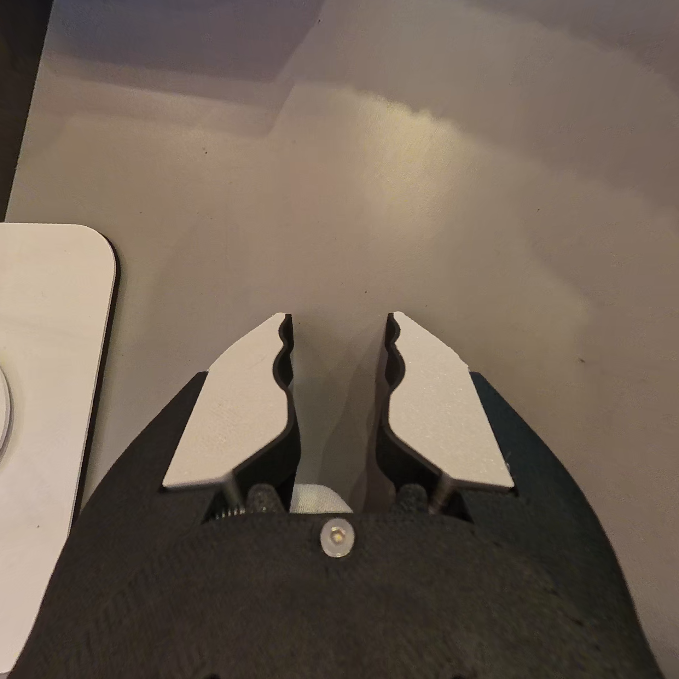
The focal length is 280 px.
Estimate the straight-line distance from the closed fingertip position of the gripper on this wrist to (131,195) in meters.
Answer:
0.145

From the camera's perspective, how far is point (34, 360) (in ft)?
0.508

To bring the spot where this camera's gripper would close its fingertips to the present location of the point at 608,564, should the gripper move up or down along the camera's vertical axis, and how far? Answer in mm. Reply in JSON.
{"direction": "down", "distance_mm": 50}

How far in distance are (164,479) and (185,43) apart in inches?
9.90

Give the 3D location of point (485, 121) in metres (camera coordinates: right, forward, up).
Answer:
(0.079, 0.154, 0.118)

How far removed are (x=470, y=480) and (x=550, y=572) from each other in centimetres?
1.8

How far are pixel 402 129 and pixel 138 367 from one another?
19.5cm

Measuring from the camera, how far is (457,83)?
0.158 m

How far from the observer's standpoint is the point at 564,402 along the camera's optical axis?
5.24 inches

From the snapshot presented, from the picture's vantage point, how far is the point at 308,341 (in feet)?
0.485

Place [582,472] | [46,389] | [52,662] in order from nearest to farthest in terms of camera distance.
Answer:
[52,662] → [582,472] → [46,389]

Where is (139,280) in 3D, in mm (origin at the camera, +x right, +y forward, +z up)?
(-113, 160, 33)

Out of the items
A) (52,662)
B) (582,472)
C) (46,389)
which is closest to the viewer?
(52,662)

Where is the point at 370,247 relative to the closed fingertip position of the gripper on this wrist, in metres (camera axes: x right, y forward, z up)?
(0.016, 0.009, 0.038)

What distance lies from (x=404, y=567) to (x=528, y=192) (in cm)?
17.5

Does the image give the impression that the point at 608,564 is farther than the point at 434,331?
No

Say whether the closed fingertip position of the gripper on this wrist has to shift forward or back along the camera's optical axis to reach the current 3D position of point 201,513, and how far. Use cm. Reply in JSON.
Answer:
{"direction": "back", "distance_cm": 8.7}

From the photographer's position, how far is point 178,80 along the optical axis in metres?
0.175

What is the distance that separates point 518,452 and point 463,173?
0.475ft

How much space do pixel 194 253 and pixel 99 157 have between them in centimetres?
9.0

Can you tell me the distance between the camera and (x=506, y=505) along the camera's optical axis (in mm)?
57

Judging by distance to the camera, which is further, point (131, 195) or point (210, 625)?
point (131, 195)

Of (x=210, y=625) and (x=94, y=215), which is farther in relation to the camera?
(x=94, y=215)

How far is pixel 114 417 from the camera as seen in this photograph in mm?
151

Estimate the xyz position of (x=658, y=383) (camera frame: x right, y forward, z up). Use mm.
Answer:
(146, 130, -20)

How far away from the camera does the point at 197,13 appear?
7.07 inches

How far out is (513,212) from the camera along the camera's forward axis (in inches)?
5.77
